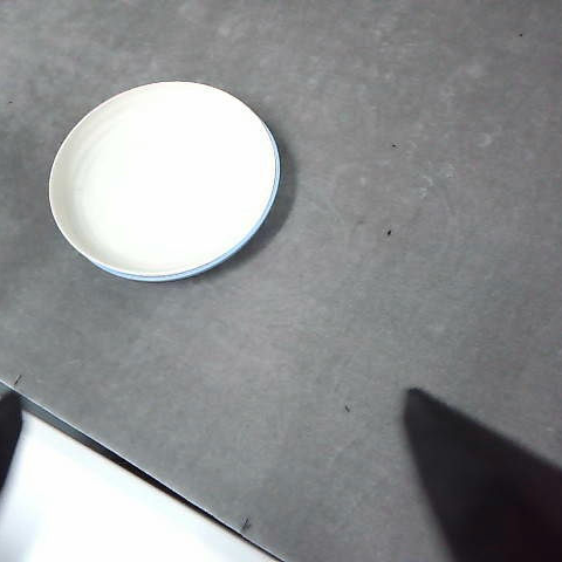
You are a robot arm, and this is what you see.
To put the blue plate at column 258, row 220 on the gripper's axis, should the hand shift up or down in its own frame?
down
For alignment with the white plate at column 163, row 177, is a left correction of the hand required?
yes
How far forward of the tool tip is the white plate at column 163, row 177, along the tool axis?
approx. 15.1 inches
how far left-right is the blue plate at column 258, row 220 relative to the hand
1.5 inches to the right
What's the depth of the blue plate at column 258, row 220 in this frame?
approx. 17.4 inches
